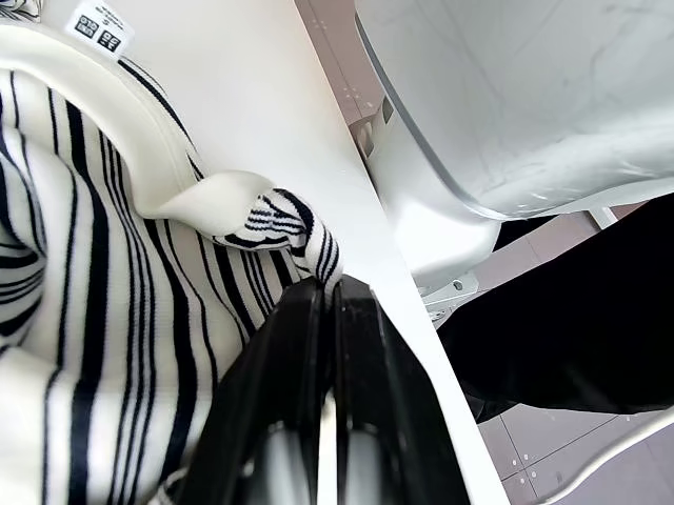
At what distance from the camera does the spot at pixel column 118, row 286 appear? 0.081 meters.
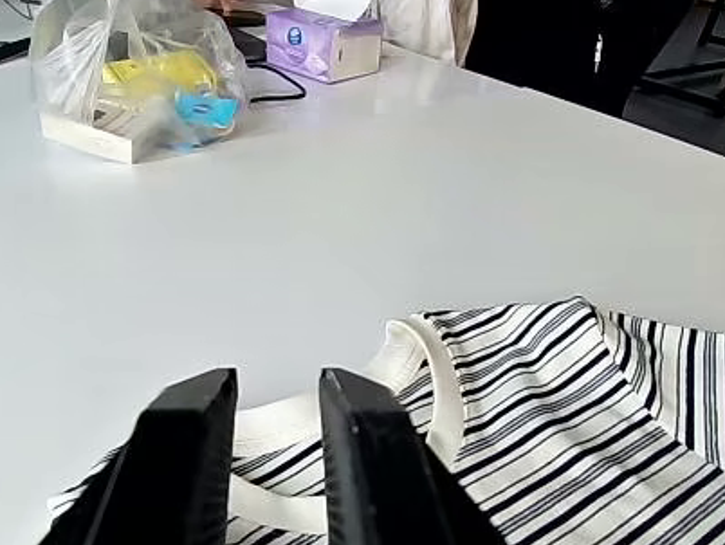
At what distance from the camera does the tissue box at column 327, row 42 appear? 0.717 meters.
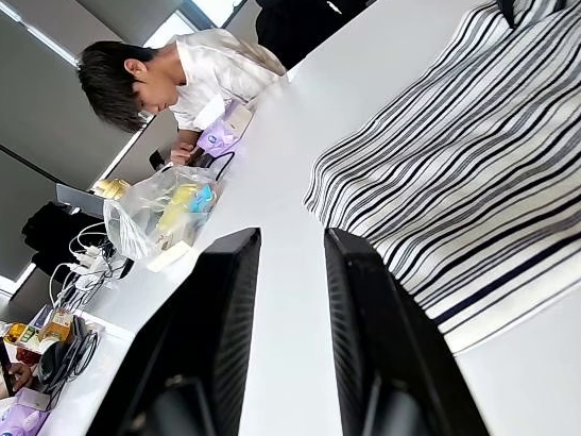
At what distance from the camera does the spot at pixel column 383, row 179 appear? 0.275 meters.
